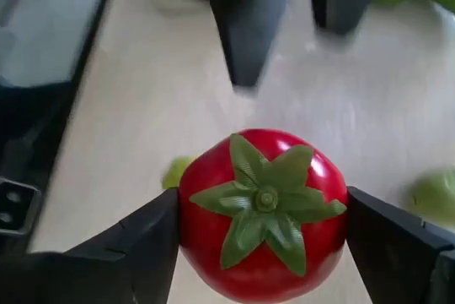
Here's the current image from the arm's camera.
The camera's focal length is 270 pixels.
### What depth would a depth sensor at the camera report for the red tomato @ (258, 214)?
Approx. 0.09 m

